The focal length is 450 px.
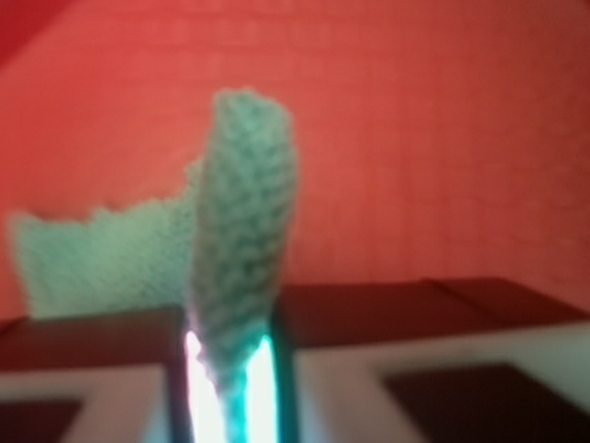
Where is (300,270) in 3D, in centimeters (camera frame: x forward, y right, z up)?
(9.4, 0.1, -1.0)

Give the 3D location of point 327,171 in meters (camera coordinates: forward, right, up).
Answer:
(0.096, 0.007, 0.011)

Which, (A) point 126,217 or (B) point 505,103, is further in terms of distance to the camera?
(B) point 505,103

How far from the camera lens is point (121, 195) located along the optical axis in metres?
0.088

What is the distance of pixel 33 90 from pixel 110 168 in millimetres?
25

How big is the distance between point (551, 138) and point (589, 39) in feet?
0.096

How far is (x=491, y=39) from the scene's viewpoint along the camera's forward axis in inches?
4.13

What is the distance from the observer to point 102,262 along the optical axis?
0.265ft

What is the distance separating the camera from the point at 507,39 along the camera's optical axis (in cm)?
10.6

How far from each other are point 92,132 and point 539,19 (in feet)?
0.351

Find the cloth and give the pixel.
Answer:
[239,220]

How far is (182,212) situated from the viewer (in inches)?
3.34

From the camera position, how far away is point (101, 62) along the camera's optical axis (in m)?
0.089

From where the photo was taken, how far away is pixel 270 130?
0.299 feet

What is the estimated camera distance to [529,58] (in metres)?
0.106

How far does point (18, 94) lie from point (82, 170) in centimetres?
2.2

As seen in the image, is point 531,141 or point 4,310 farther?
point 531,141

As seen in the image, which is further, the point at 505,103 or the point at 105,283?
the point at 505,103
